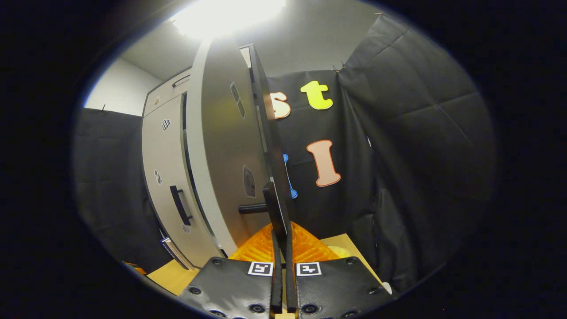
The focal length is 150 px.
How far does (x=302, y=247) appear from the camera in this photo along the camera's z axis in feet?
0.294

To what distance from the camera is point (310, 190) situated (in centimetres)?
81.3

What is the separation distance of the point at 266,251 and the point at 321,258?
0.133ft

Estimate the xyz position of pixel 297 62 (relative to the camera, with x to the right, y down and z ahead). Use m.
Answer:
(0.112, -0.954, 0.902)

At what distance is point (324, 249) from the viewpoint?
0.084 metres

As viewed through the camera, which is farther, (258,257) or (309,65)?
(309,65)

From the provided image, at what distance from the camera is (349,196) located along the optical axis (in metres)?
0.825

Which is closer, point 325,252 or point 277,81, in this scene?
point 325,252

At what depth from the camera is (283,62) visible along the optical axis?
35.69 inches

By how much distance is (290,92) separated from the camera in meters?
0.866

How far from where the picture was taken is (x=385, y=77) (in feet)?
1.371

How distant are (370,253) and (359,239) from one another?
196 millimetres

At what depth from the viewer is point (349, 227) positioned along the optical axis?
2.636ft

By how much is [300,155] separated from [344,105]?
0.522 m

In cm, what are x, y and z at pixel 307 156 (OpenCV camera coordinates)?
(13.6, -4.2, 82.2)

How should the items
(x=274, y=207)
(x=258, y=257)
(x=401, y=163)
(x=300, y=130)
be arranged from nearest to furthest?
(x=258, y=257), (x=274, y=207), (x=401, y=163), (x=300, y=130)

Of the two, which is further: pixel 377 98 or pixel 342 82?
pixel 342 82

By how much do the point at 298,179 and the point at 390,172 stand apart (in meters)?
0.545

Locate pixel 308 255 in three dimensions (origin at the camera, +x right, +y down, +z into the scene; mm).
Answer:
(17, 73, 78)

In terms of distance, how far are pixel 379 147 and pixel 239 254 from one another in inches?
34.16

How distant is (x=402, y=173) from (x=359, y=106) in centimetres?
54.0

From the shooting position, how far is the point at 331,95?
86.1 centimetres

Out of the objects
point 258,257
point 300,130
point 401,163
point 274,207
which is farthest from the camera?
point 300,130
